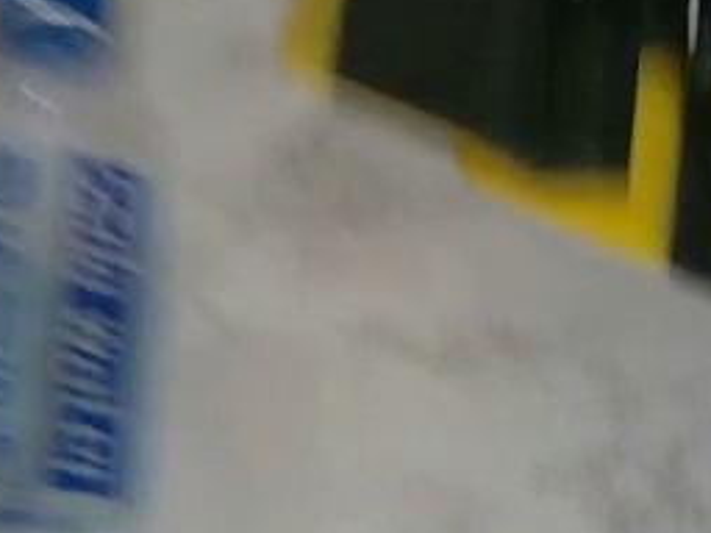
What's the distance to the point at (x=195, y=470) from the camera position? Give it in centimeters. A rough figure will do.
About 29 centimeters.
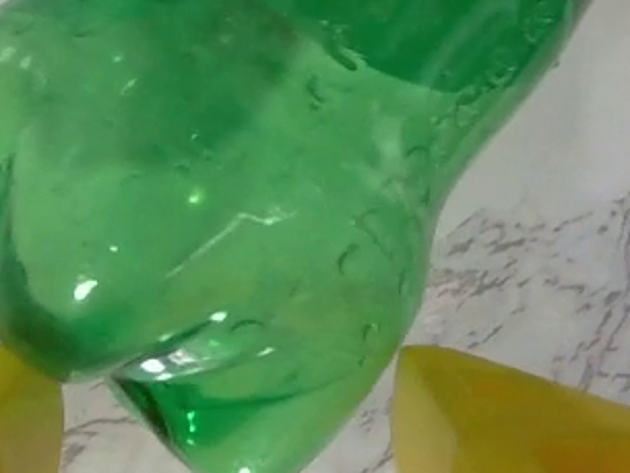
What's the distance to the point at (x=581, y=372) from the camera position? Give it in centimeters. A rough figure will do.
About 17 centimeters.
